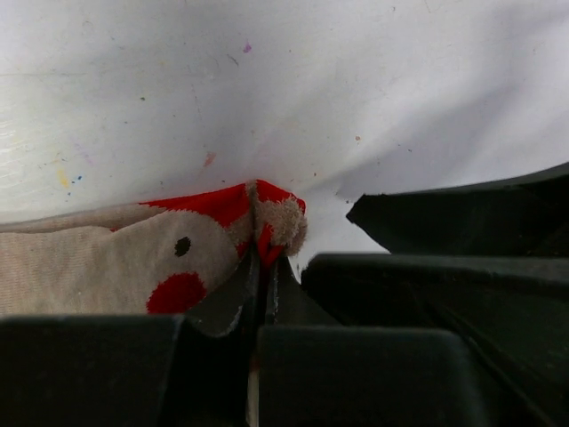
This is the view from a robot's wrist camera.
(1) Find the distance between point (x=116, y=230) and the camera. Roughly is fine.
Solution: Close to 12 cm.
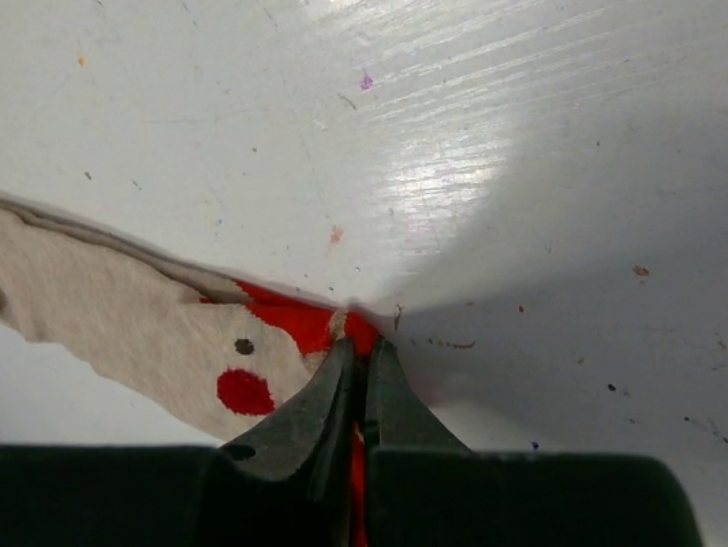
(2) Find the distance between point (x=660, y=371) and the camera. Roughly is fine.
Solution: Close to 11 cm.
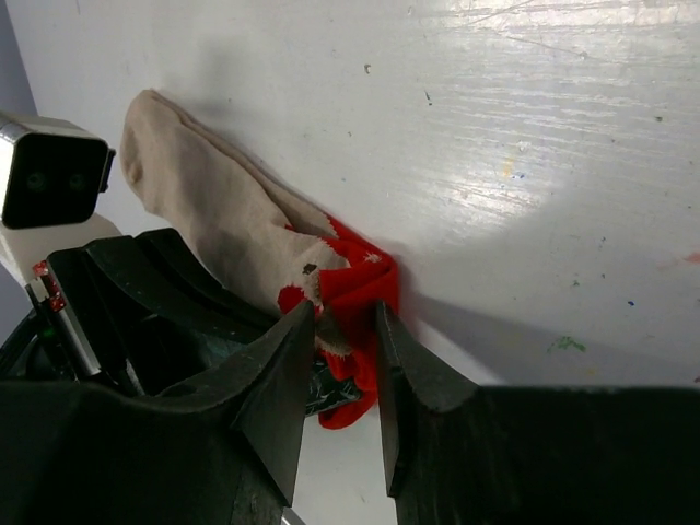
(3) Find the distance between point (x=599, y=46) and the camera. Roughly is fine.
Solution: Close to 9 cm.
